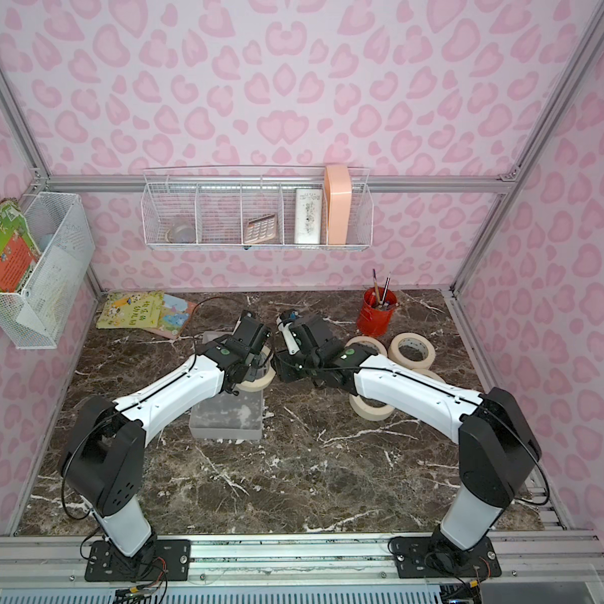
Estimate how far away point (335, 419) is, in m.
0.945
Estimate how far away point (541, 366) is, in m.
0.953
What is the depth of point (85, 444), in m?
0.494
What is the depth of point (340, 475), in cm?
85.9
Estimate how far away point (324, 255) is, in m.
1.181
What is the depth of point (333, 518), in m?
0.802
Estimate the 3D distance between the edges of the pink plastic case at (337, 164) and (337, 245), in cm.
18.3
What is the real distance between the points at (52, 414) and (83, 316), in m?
0.328
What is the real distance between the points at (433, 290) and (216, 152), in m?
0.806
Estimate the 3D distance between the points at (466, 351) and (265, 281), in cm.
63.6
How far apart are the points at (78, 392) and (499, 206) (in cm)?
123.6
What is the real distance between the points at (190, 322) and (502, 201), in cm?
93.0
